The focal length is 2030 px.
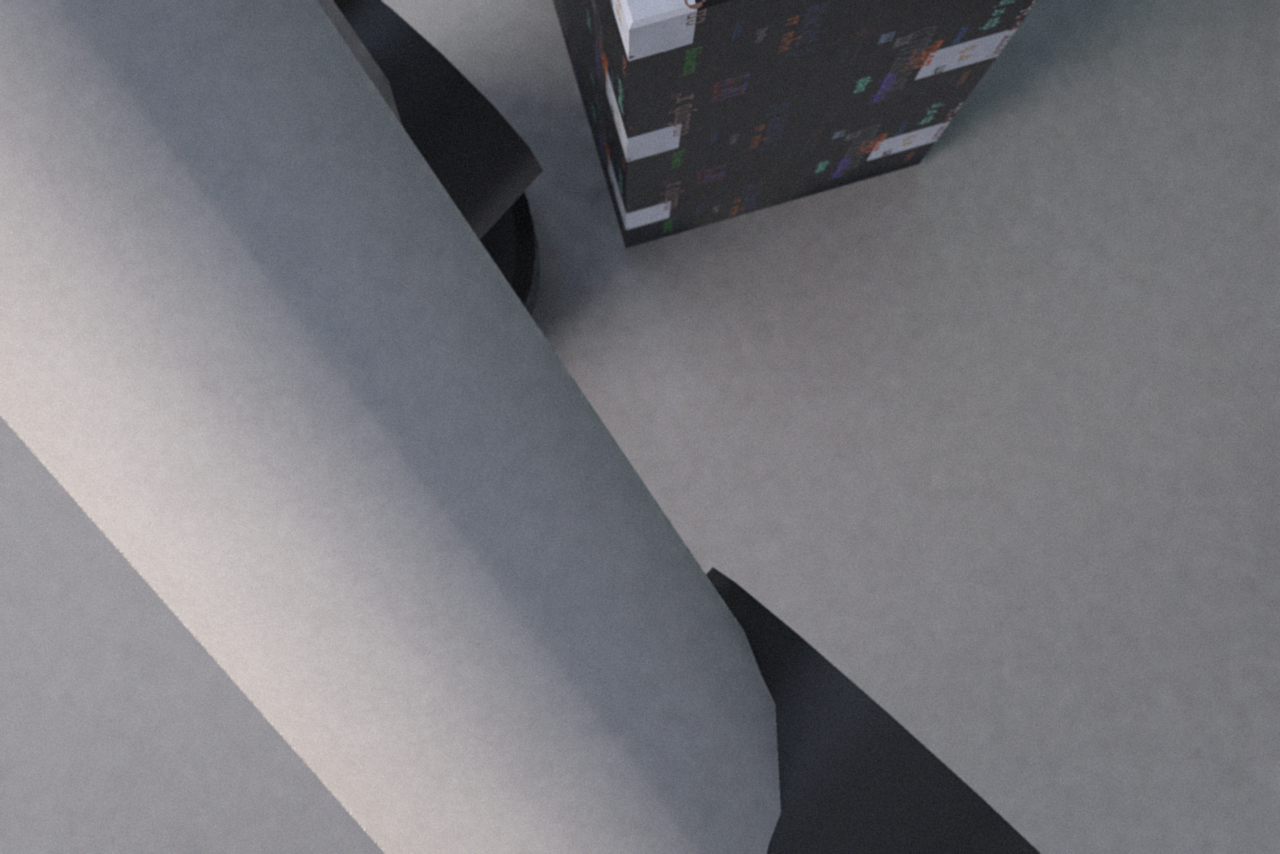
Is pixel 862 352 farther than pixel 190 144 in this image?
Yes

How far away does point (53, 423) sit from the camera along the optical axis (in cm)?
16.5

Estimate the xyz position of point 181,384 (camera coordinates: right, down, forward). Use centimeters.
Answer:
(-3.6, -0.3, 15.9)

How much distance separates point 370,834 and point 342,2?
199mm

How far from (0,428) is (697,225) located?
6.73 inches

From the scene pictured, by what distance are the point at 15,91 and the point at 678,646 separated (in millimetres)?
80

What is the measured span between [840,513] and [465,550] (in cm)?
31.2

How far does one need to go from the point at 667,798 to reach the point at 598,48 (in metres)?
0.206

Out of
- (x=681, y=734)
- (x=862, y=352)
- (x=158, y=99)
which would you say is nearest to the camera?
(x=158, y=99)

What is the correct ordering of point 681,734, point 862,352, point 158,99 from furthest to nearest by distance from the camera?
point 862,352 > point 681,734 > point 158,99

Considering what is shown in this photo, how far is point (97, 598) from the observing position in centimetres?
47.5

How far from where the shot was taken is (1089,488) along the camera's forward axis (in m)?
0.479

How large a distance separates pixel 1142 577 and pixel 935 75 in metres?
0.152

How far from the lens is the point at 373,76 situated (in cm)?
33.9

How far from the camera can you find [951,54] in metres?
0.370

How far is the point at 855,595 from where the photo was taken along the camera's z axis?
47.7 cm

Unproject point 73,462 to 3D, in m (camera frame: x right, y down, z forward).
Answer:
(-0.047, 0.003, 0.168)

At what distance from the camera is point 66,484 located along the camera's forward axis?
172 millimetres

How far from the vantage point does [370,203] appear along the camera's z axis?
165mm

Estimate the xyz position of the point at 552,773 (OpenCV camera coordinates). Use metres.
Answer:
(-0.008, 0.032, 0.185)

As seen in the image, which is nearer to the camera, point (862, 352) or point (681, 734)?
point (681, 734)

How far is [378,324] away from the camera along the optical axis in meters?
0.165
